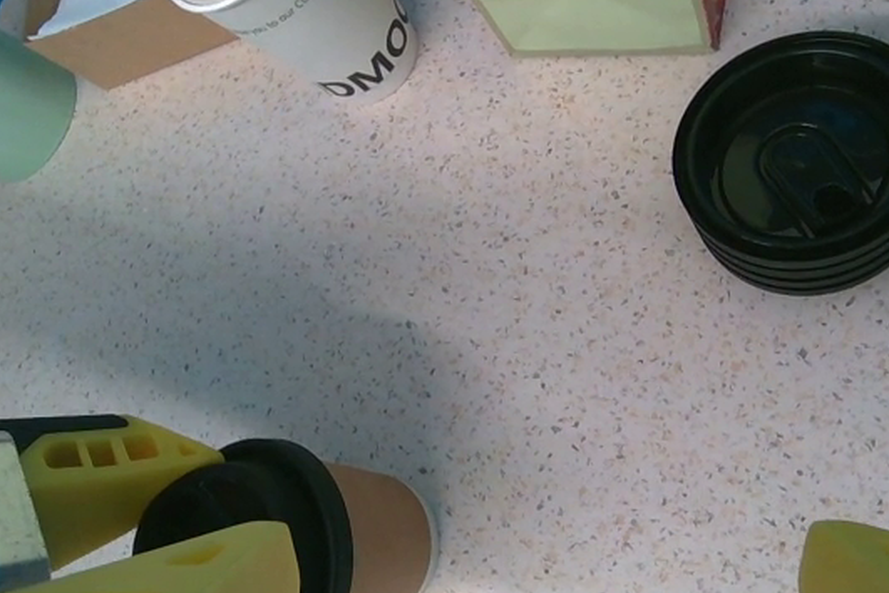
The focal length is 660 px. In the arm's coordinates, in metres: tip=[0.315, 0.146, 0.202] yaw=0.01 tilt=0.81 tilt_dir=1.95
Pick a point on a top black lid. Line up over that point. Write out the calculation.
Top black lid: at (807, 156)
Where the gripper would land: (710, 518)
Gap right in the picture ≈ 0.050 m
Gap up in the picture ≈ 0.129 m
Picture right, in the arm's axes = (cos(yaw), sin(yaw)) = (cos(0.01), sin(0.01)) = (1.000, 0.010)
Picture up, in the arm's axes = (-sin(yaw), cos(yaw)) = (-0.010, 1.000)
Move = gap right · picture right + gap up · picture up = 0.050 · (1.000, 0.010) + 0.129 · (-0.010, 1.000) = (0.049, 0.130) m
Goal = tip + move = (0.315, 0.146) + (0.049, 0.130) = (0.364, 0.276) m
Length of the move = √(0.049² + 0.130²) = 0.139 m
Lined up already (within 0.02 m)? 0.139 ≥ 0.02, so no
